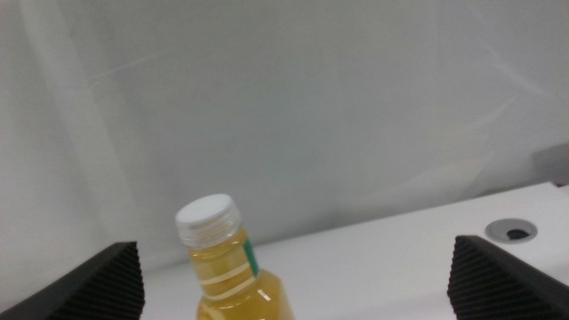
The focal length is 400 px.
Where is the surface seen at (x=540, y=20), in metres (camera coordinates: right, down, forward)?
(0.338, -0.182, 0.519)

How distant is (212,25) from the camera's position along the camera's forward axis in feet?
1.662

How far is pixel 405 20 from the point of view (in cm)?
51.0

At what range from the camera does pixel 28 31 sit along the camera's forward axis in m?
0.504

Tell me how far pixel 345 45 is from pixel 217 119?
196mm

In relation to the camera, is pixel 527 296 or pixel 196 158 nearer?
pixel 527 296

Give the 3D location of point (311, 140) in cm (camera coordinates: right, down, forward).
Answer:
(4.7, -2.9, 56.3)

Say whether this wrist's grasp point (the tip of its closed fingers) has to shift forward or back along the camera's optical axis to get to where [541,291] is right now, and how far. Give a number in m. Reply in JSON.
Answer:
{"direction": "back", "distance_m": 0.036}

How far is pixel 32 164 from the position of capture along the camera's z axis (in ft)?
1.865

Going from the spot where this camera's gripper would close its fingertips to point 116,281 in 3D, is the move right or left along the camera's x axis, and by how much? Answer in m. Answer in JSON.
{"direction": "left", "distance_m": 0.048}

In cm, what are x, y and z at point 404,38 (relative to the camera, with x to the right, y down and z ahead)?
(16.1, -15.8, 51.7)

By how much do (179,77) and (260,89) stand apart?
0.107m

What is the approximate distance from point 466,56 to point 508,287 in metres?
0.508

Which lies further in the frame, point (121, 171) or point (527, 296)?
point (121, 171)

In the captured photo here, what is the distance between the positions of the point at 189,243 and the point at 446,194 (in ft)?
1.548

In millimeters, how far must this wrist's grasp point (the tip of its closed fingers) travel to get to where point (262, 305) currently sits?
148

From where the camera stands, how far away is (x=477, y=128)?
567mm

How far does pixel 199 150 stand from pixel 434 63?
33.8 cm

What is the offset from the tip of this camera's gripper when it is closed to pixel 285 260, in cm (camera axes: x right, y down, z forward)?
(0.3, 10.4, 43.2)

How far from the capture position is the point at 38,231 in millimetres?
611

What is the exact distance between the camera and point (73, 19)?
501mm

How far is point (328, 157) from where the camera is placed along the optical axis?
1.884 feet

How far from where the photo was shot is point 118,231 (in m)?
0.612

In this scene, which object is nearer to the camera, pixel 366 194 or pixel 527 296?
pixel 527 296

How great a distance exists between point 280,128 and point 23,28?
347 mm
